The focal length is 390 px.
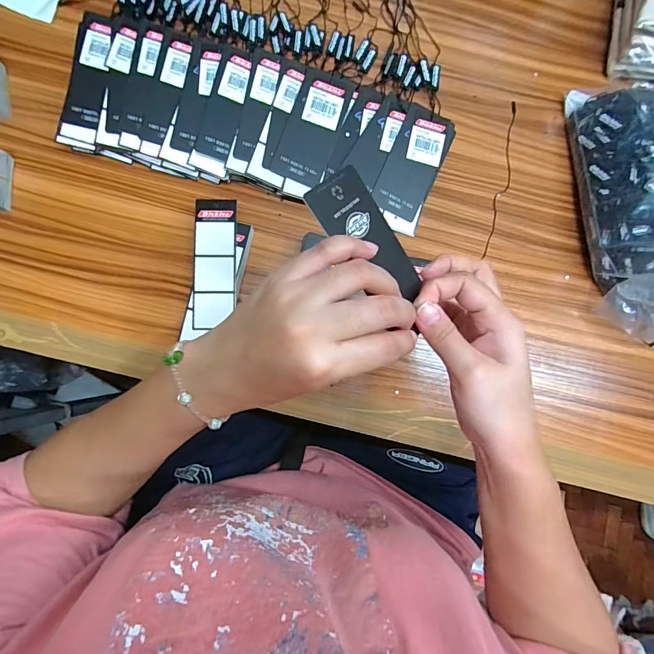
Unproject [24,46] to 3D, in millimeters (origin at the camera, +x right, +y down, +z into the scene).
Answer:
(-304, -282, 394)

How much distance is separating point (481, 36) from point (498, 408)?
41.7 centimetres

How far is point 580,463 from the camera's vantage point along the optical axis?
0.377 metres

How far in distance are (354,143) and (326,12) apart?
149 mm

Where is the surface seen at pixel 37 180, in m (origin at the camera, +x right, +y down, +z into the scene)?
(-0.276, -0.140, 0.374)

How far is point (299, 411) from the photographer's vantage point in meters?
0.361

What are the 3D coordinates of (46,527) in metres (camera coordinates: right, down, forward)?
(-0.180, 0.129, 0.252)

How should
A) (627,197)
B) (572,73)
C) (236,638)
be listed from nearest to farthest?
(236,638) → (627,197) → (572,73)

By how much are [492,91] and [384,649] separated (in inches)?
19.01

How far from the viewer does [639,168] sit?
354 millimetres

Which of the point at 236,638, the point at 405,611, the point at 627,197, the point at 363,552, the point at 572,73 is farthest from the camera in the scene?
the point at 572,73

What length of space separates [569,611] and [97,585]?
0.984 feet

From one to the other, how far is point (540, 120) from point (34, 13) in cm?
52.5

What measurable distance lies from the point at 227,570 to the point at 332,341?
0.149m

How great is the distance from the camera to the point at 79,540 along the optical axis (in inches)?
10.32

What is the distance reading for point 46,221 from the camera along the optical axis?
36.9cm

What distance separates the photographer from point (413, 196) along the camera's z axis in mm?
390

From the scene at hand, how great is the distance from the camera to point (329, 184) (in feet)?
0.724

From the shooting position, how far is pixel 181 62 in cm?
36.9

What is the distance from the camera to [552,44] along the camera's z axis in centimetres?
42.3

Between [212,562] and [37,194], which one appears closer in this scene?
[212,562]

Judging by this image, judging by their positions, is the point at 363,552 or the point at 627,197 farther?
the point at 627,197

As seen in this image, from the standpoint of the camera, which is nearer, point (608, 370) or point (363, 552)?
point (363, 552)
